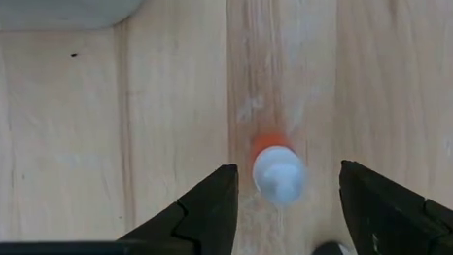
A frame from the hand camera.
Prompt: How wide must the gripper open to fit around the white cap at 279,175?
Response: 1.8 centimetres

